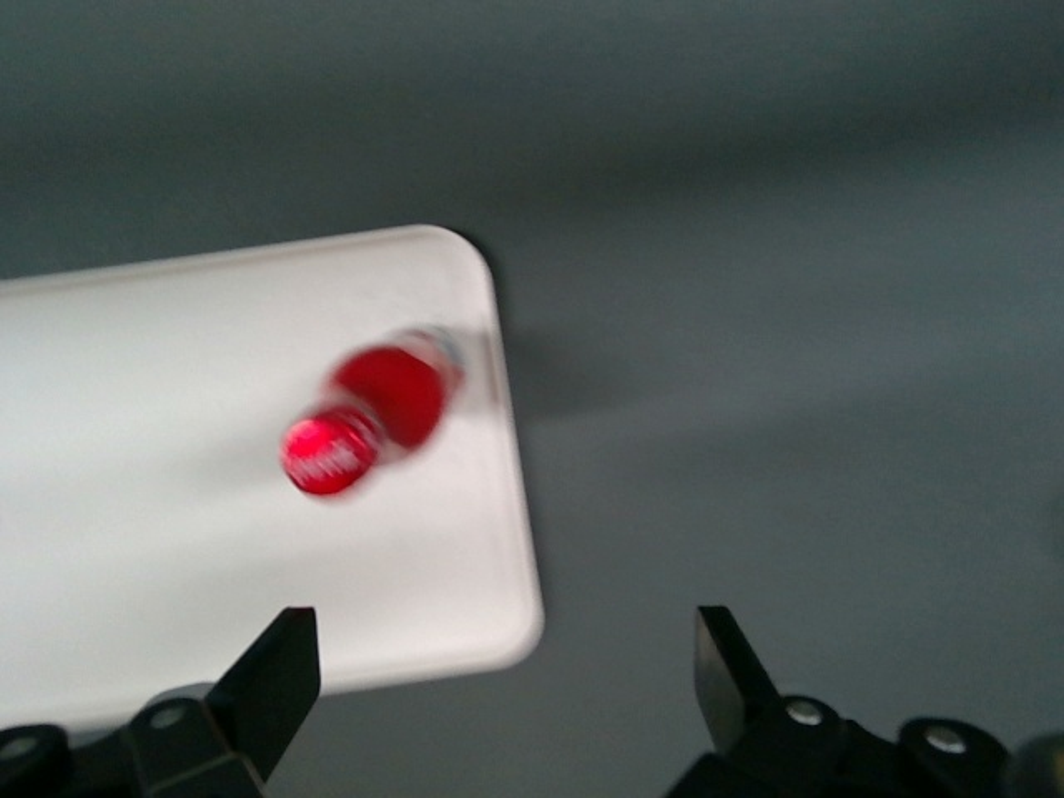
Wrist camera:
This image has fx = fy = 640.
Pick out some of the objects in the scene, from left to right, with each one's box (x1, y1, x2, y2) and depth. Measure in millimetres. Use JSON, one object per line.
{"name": "white tray", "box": [0, 226, 542, 728], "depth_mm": 374}
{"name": "red plastic bottle", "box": [281, 328, 462, 495], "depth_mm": 250}

